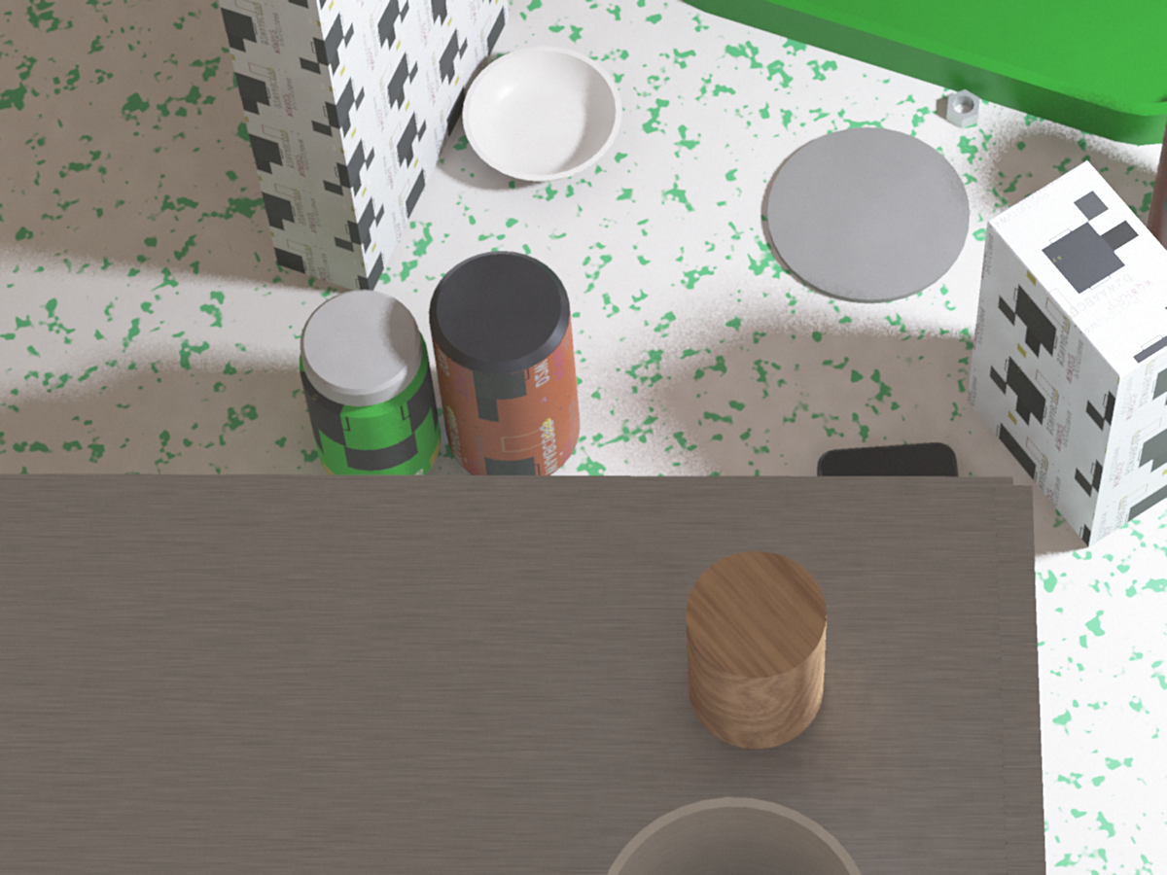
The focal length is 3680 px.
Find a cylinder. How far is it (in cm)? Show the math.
Location: (756, 648)
Opposite edges: (688, 649), (824, 649)
Size in the image = 824 − 688 = 136 px
Real size ≈ 4.3 cm
Distance = focal length × real size / size in the image = 3680 × 4.3 / 136 = 116.4 cm
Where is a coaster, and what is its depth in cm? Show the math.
Location: (868, 215)
Opposite edges: (767, 215), (969, 215)
Size in the image = 969 − 767 = 202 px
Real size ≈ 10.1 cm
Distance = focal length × real size / size in the image = 3680 × 10.1 / 202 = 184.0 cm
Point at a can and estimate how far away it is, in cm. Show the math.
Location: (506, 365)
Opposite edges: (437, 370), (573, 358)
Size in the image = √((573 − 437)² + (370 − 358)²) = 137 px
Real size ≈ 6.4 cm
Distance = focal length × real size / size in the image = 3680 × 6.4 / 137 = 171.9 cm
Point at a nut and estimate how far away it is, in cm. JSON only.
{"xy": [963, 100], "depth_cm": 188.9}
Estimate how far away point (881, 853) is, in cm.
118.6
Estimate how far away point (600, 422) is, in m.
1.814
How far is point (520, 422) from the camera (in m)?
1.738
